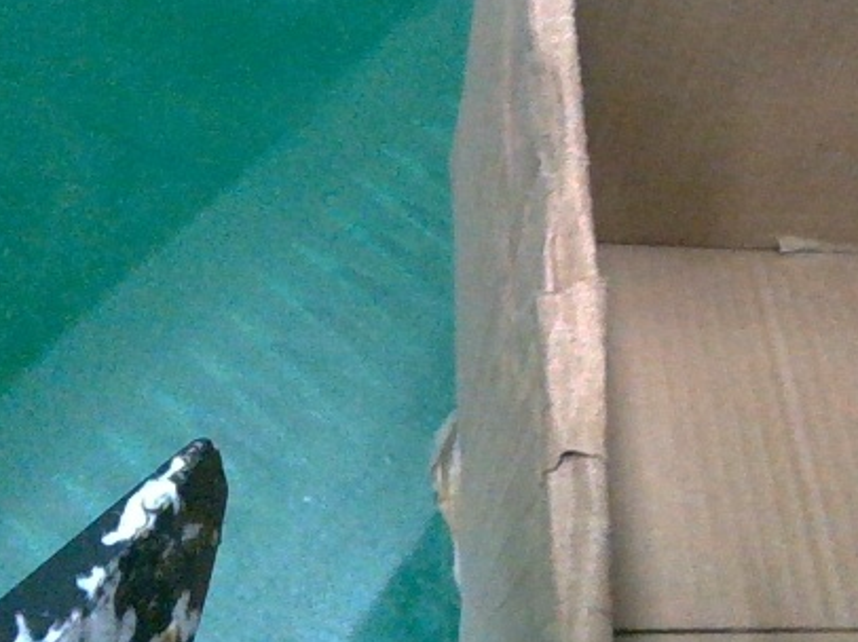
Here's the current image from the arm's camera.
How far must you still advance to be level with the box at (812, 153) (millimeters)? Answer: About 210 millimeters, forward only.
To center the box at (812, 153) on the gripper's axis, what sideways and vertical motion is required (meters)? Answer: The gripper should go 0.100 meters to the right and 0.049 meters down.
